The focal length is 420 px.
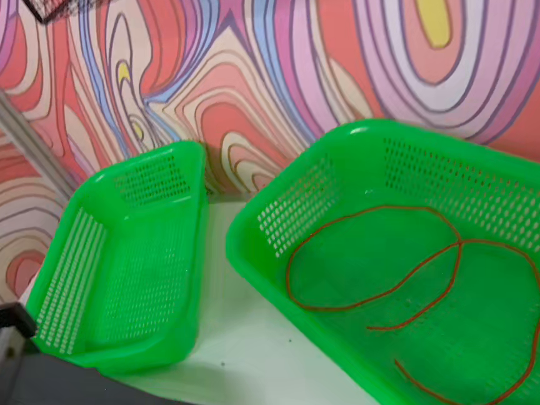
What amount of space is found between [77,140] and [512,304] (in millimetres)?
750

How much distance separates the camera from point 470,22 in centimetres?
47.6

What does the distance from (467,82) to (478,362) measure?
0.288 m

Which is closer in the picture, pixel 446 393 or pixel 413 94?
pixel 446 393

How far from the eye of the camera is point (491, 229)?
1.647 ft

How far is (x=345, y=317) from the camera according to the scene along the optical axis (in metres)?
0.496

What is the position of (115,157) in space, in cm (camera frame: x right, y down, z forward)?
(-30.6, -8.2, 80.1)

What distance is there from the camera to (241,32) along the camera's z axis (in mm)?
556

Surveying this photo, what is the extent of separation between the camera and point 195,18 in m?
0.562

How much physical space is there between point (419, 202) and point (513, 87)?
0.154 meters

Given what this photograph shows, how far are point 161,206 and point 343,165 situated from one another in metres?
0.345

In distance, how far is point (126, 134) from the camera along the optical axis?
0.749 metres

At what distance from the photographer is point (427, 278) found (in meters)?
0.500

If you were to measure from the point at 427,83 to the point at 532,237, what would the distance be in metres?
0.197

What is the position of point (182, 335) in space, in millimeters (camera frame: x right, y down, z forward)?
(-110, 153, 497)

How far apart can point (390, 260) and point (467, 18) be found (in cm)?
25.8

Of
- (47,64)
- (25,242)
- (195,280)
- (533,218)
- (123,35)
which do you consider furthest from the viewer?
(25,242)

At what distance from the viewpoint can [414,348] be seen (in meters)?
0.450

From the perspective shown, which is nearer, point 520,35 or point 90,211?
point 520,35

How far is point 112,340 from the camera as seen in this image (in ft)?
1.931

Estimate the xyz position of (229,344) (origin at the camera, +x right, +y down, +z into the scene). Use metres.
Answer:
(-0.055, 0.172, 0.527)

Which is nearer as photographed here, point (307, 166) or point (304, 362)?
point (304, 362)

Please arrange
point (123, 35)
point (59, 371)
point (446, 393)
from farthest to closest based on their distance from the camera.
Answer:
point (123, 35)
point (446, 393)
point (59, 371)
